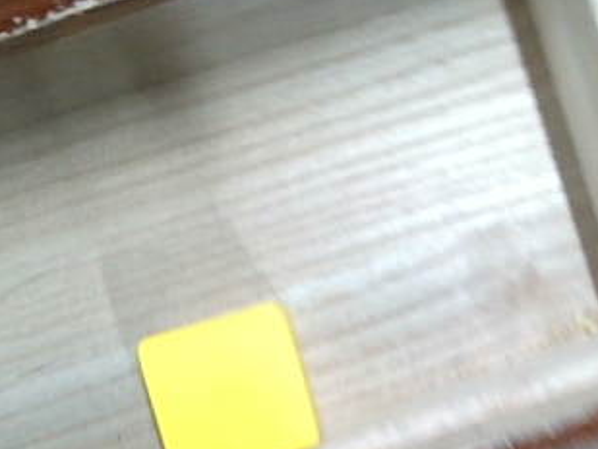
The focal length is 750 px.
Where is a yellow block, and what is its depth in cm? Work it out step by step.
Pixel: (225, 378)
Edge pixels: (154, 416), (305, 373)
Size in pixels = √((305 - 154)² + (416 - 373)²) = 157 px
Real size ≈ 5.0 cm
Depth = focal length · real size / size in pixels = 750 · 5.0 / 157 = 23.9 cm
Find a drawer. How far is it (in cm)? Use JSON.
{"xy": [393, 132], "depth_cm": 28.7}
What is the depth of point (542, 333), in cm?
29.0
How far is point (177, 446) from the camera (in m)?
0.240
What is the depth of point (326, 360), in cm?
28.9
